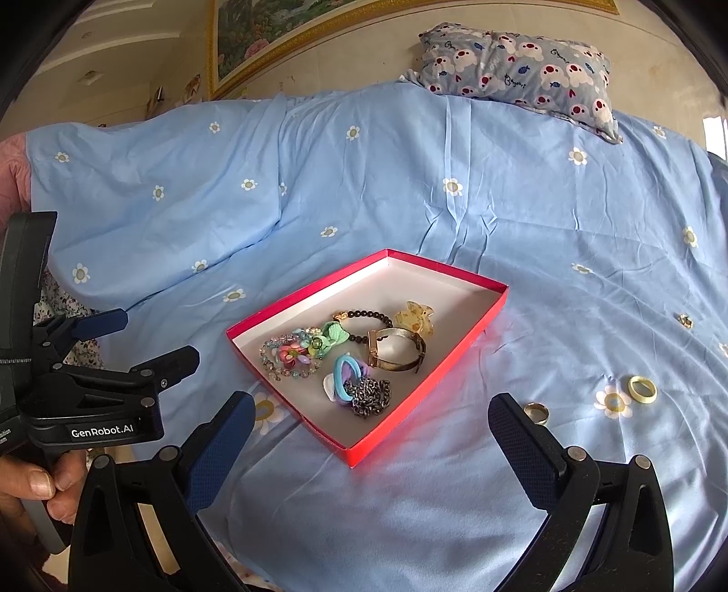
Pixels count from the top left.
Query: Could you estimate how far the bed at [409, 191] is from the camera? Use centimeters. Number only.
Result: 61.0
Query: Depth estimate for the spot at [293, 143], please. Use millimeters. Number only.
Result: 776
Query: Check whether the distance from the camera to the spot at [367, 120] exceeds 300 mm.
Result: Yes.
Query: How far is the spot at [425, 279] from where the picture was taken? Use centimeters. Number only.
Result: 41.1
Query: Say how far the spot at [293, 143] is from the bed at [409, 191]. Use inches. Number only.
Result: 18.5
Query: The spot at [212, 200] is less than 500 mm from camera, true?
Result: No.
